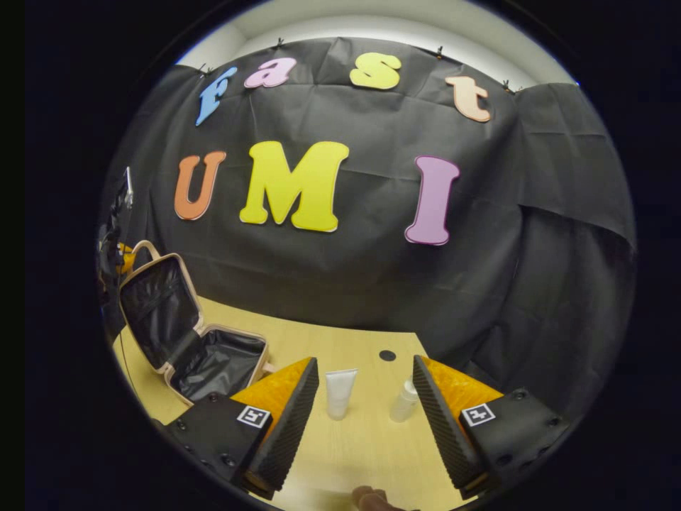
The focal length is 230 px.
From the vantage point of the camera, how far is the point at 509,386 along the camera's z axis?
2.155 feet

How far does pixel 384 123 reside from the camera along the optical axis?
649 millimetres

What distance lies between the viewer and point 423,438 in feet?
1.011

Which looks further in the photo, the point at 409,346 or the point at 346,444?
the point at 409,346

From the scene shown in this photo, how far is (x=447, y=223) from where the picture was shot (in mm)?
691

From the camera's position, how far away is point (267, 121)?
69.2 cm

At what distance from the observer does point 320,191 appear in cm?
69.8

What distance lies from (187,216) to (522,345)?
1.482 metres

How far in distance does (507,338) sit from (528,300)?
0.212m

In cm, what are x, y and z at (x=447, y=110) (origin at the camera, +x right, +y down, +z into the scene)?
(36.7, -61.8, 62.7)

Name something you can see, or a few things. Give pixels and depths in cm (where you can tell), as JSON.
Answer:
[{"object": "table", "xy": [365, 454]}, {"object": "tube", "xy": [340, 392], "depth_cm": 32.1}, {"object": "pump bottle", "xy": [403, 401], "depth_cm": 33.8}, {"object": "suitcase", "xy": [161, 367]}]

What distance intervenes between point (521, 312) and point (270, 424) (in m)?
1.022

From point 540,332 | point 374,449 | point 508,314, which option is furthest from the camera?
point 508,314

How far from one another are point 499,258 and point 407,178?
498 mm

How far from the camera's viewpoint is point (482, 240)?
745 millimetres

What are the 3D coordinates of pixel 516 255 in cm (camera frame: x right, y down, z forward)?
(71.8, -1.9, 76.2)

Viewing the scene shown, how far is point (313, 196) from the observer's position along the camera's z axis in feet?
2.306
